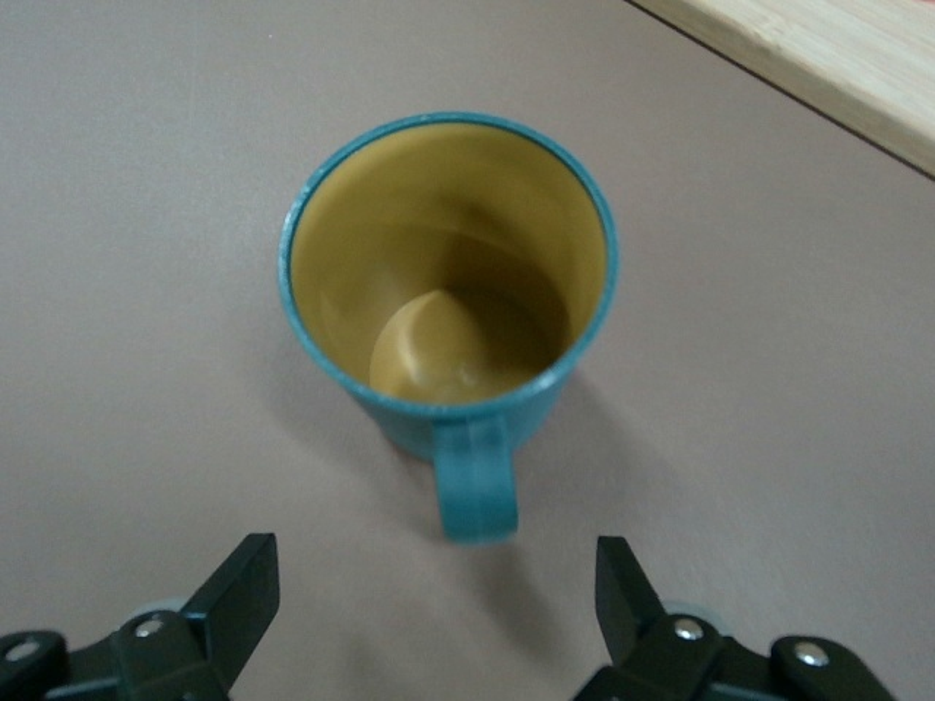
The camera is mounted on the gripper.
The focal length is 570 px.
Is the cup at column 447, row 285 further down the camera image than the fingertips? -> no
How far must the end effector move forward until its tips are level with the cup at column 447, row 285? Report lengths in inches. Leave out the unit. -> 3.0
